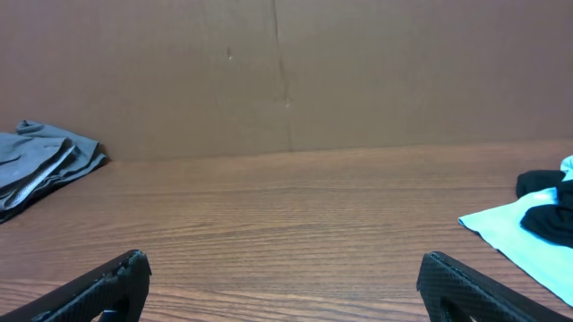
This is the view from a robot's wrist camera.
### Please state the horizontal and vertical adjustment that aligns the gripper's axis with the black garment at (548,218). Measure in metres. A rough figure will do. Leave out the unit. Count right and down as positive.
0.30, 0.13

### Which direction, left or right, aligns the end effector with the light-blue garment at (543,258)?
right

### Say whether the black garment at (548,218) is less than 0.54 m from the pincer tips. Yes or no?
Yes

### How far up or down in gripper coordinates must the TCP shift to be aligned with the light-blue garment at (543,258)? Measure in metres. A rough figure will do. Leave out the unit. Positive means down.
0.15

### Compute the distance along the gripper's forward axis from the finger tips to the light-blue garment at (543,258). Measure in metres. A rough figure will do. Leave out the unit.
0.16

